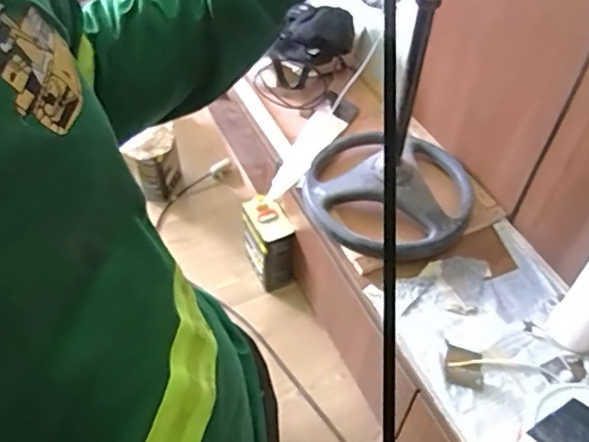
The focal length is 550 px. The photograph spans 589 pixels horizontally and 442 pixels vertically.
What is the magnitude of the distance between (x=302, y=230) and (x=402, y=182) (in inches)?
12.43

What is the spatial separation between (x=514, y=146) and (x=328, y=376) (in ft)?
2.428

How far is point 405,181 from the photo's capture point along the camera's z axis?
1.275 meters

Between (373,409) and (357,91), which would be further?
(357,91)

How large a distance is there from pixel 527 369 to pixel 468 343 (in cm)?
11.4

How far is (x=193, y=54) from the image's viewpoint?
0.434 m

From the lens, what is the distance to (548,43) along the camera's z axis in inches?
40.24

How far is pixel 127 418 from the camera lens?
285mm

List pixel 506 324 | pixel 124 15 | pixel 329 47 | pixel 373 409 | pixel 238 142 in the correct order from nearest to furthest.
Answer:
1. pixel 124 15
2. pixel 506 324
3. pixel 373 409
4. pixel 329 47
5. pixel 238 142

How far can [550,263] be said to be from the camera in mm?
1198

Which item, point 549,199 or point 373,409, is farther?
point 373,409

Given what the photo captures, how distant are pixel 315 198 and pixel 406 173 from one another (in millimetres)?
220

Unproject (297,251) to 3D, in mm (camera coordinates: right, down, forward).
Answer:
(10, 83, 1507)

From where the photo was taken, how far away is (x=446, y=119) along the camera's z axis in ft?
4.380

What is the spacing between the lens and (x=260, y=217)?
152.6 centimetres

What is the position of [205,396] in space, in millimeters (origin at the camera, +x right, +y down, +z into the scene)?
(-55, 108, 338)

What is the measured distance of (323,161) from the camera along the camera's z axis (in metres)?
1.395

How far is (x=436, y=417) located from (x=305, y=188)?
591 mm

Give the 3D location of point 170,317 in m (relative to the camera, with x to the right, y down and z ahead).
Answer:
(-0.074, 0.057, 0.329)

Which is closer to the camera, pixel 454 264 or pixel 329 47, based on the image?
pixel 454 264

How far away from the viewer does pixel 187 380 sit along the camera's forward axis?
0.325m

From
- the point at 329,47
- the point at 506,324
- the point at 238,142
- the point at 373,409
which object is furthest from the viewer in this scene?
the point at 238,142

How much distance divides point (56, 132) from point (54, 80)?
0.028 metres
